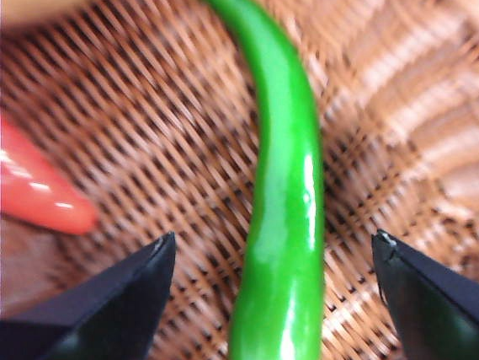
teleop check: sideways distance from claw to the orange-red carrot at (38, 192), in cm? Reply in plain English.
8.2 centimetres left to line up with the orange-red carrot at (38, 192).
I want to know the distance between the gripper fingertips and the pepper at (282, 192). I need it in cm. Reply in plain English.
1.8 centimetres away.
How far does the camera sit from the orange-red carrot at (38, 192), in cm? Reply in plain English.
Maybe 13.3 centimetres.
From the wrist camera's point of view, how high or low is the orange-red carrot at (38, 192) relative to the gripper's aim, in cm? Reply in plain English.
The orange-red carrot at (38, 192) is 1.7 centimetres up.
